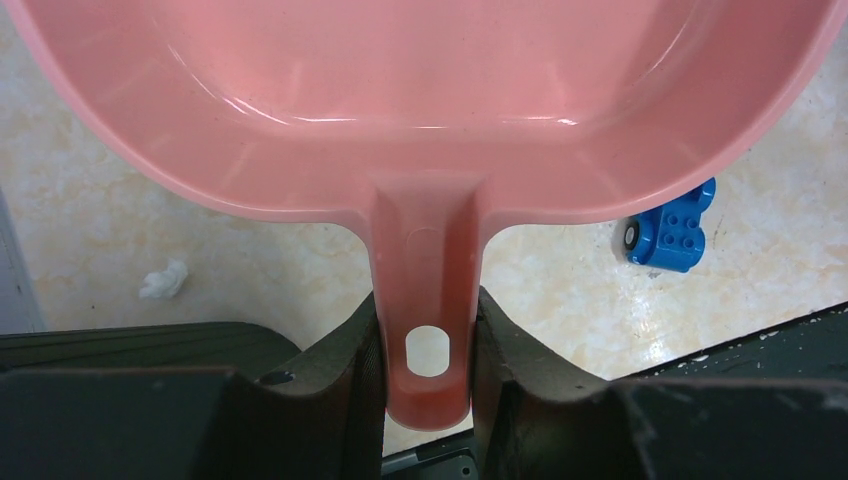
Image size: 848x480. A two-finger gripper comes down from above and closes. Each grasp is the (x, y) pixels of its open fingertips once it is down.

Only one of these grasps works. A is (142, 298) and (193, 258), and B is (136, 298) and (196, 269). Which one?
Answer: A

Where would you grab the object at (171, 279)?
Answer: [[138, 308], [200, 250]]

